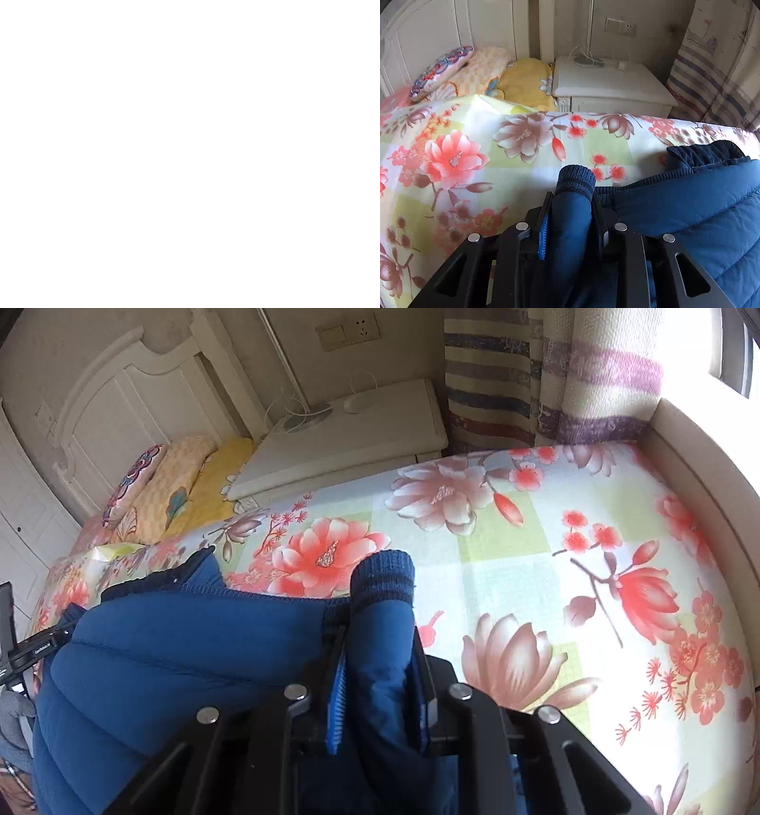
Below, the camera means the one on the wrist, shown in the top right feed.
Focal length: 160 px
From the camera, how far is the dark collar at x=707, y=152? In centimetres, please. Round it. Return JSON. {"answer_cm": 17}
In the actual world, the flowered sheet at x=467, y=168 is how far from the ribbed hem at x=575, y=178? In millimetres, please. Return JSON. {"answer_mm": 129}
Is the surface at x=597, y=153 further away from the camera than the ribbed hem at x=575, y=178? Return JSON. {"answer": true}
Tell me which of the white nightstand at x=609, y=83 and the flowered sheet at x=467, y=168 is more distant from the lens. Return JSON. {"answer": "white nightstand"}
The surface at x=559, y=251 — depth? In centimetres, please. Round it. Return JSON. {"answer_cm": 7}
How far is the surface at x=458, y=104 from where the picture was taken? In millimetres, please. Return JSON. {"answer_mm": 181}
